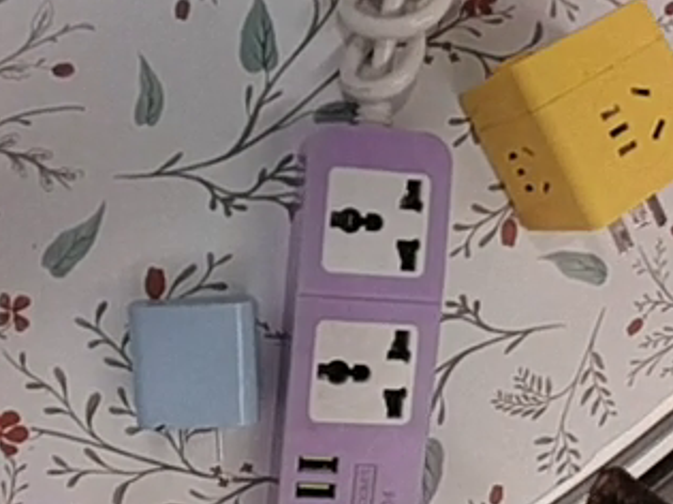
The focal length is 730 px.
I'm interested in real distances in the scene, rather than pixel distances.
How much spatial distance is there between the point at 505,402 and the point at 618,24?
0.146m

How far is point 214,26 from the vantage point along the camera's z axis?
0.255 m

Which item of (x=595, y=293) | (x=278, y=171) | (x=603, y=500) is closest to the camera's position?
(x=603, y=500)

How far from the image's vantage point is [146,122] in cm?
25.2

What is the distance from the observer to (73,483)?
0.253 metres

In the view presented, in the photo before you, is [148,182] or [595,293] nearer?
[148,182]

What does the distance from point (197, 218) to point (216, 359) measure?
0.054 metres

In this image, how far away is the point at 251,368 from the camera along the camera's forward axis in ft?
0.773

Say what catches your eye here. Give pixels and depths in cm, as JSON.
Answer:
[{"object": "purple power strip", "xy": [362, 347], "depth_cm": 23.6}, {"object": "light blue plug", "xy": [193, 364], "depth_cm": 23.2}, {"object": "yellow cube socket", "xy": [590, 118], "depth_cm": 21.6}]

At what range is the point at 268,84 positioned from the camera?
259 millimetres

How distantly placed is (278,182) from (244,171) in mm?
13

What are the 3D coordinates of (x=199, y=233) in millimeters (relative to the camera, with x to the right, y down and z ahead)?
(-49, -6, 257)

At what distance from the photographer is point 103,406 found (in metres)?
0.254

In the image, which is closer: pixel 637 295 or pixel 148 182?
pixel 148 182

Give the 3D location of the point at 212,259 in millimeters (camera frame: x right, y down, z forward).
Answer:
(-44, 3, 258)

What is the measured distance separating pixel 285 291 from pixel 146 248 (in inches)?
2.05

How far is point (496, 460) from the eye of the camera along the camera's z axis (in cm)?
27.8

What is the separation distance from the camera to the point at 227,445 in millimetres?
261
